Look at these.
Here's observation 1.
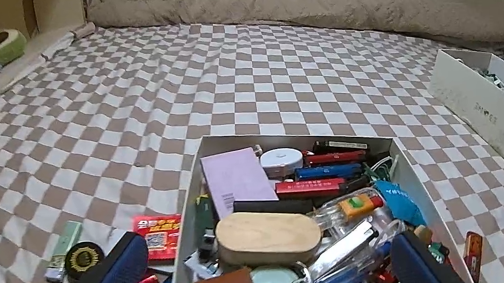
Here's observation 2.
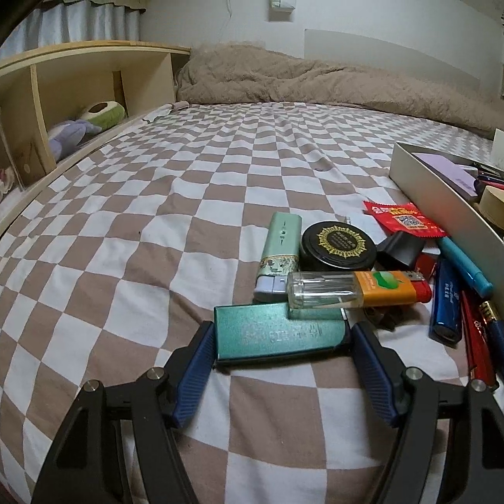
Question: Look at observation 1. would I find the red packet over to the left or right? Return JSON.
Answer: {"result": "left"}

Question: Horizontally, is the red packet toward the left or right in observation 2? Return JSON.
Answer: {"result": "right"}

